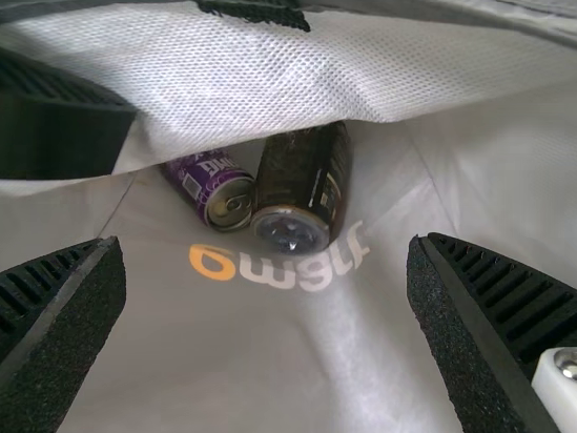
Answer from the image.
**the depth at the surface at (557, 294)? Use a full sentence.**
Measured from the camera, the surface at (557, 294) is 3.1 inches away.

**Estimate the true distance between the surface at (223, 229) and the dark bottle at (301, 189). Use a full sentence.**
As the crow flies, the surface at (223, 229) to the dark bottle at (301, 189) is 3.1 inches.

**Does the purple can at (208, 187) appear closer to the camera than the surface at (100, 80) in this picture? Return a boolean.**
False

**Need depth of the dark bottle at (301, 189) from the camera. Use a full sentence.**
The dark bottle at (301, 189) lies at roughly 12.0 inches from the camera.

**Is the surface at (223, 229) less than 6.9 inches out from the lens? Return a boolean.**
False

